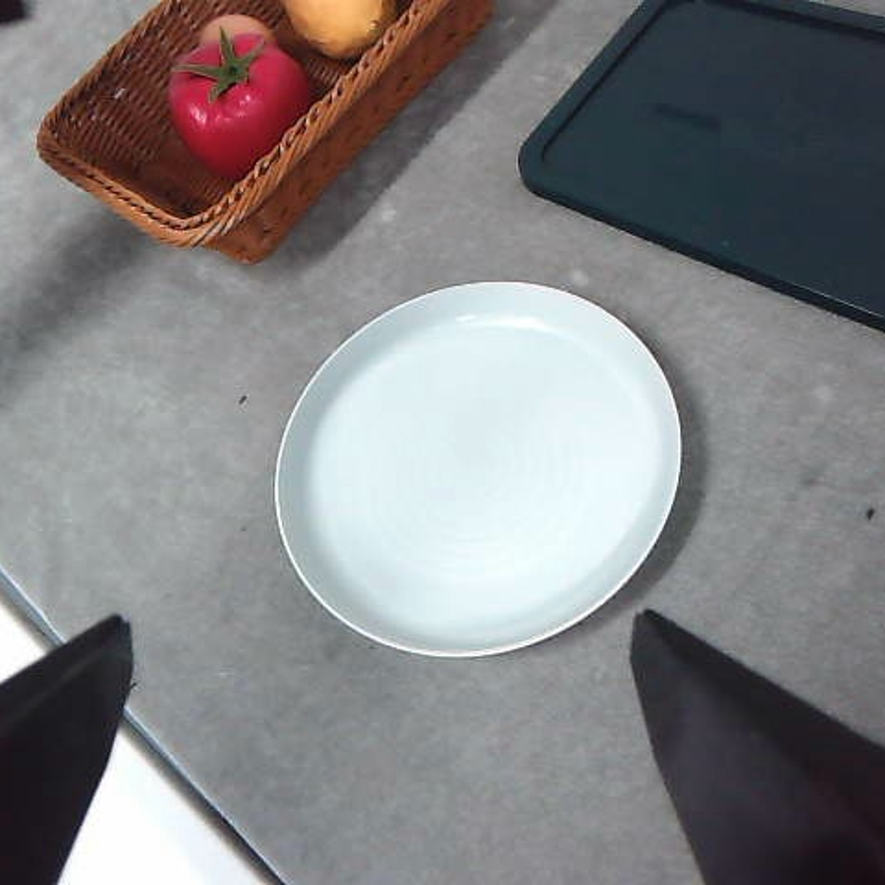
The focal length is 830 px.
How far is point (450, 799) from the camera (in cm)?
32.6
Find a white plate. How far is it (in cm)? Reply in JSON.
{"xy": [478, 467], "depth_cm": 38.2}
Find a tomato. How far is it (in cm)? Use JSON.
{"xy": [235, 96], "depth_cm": 47.6}
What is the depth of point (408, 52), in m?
0.475
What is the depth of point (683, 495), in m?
0.350
